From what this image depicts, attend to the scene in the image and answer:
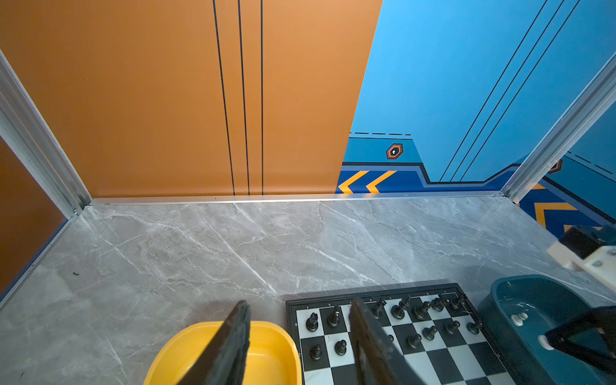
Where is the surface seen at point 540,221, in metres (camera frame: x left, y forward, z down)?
(-0.713, 0.639, 0.090)

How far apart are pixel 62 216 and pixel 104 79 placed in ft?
1.007

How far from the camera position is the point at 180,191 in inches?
21.09

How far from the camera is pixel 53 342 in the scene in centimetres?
28.9

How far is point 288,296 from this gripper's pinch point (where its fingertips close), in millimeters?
299

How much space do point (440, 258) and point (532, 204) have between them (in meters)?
0.465

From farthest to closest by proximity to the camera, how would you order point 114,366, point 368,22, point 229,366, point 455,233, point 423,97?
point 455,233
point 423,97
point 368,22
point 114,366
point 229,366

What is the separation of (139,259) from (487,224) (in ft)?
2.590

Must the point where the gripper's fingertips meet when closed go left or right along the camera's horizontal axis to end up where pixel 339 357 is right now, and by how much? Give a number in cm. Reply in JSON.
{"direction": "right", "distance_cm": 5.4}

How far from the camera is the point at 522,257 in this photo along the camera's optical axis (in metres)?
0.487

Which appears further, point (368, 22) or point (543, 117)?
point (543, 117)

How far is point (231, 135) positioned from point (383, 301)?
0.407m

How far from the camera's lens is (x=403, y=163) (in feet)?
1.932

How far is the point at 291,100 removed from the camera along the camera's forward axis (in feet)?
1.452

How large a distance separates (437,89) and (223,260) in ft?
1.837

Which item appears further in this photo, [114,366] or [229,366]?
[114,366]

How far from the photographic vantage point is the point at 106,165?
1.532ft

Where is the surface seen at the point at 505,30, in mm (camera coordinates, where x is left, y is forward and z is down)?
(-402, 422, -290)

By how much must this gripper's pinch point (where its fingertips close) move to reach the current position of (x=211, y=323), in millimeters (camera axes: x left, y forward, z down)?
(109, 173, 105)

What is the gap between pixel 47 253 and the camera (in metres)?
0.379

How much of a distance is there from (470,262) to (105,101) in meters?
0.781

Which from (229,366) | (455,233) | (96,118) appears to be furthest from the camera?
(455,233)

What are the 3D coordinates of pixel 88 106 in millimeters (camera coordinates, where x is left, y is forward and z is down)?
(387, 395, -141)

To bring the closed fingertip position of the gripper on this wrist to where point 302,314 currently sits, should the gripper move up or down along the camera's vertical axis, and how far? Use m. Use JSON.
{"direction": "down", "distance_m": 0.128}

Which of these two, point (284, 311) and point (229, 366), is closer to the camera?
point (229, 366)

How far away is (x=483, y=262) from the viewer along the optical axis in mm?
465

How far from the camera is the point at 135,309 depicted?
0.328 meters
